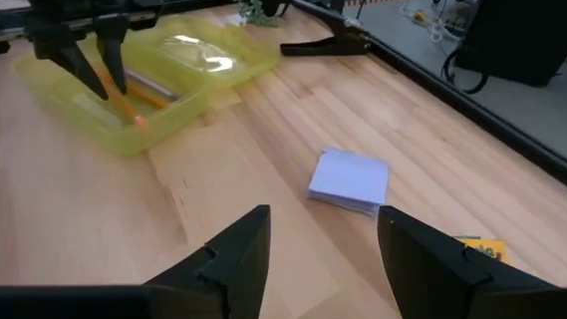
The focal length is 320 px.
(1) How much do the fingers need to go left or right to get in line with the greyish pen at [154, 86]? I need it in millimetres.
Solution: 198mm to the left.
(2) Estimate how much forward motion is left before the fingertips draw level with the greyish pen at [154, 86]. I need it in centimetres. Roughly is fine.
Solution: ~33cm.
